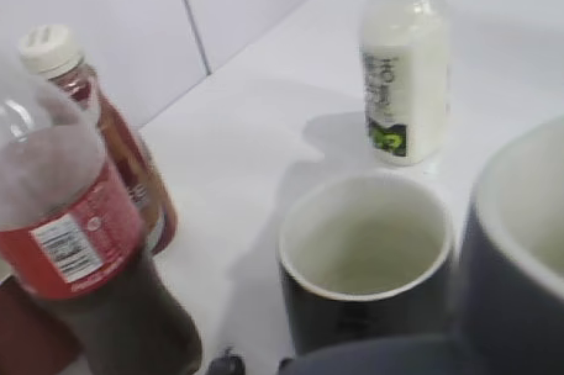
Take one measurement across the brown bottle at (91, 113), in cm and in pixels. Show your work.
Actual size ~ 16.0 cm
Edges: (34, 28), (173, 236)
Size in the image = sqrt((173 - 34)**2 + (236 - 28)**2) = 250 px
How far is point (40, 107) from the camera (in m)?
0.230
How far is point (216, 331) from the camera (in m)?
0.368
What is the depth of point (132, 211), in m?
0.274
